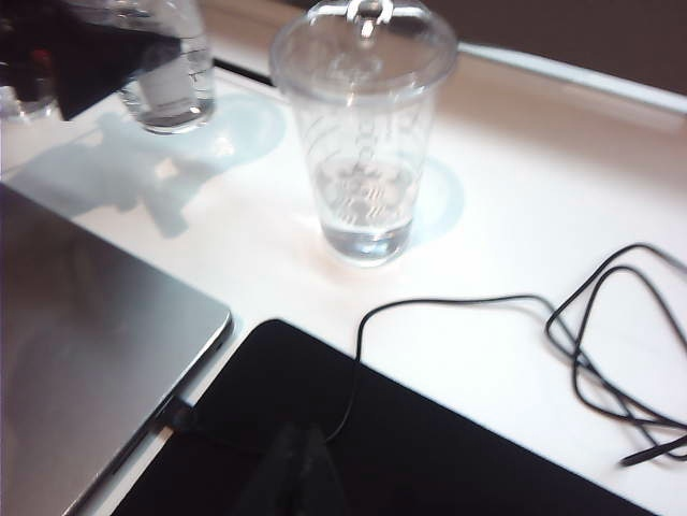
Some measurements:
viewer distance to the taller cup at pixel (365, 141) (centimeters):
24.6
the point at (120, 81) depth from viewpoint (centimeters):
29.8
dist the taller cup at pixel (365, 141) to the point at (597, 257) (centimeters):
19.9
the point at (335, 169) depth from viewpoint (centimeters):
26.7
